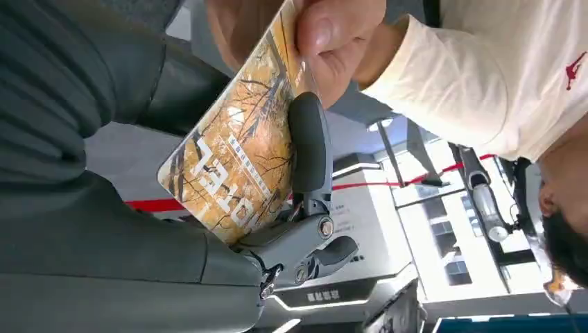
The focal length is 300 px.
The scene depth at the spot at x=524, y=53 is 0.49 meters.
Between the spot at x=557, y=70 and the spot at x=480, y=173, the object deeper in the scene is the spot at x=480, y=173.
The distance between the lens and the spot at x=458, y=80 is 0.50 meters.
The z-distance from the camera to the spot at x=473, y=82 is 0.50 meters.
Measured point to point, the spot at x=557, y=70 and the spot at x=458, y=80 are 0.17 meters apart.
The z-distance from the camera to the spot at x=557, y=84 is 0.52 meters.
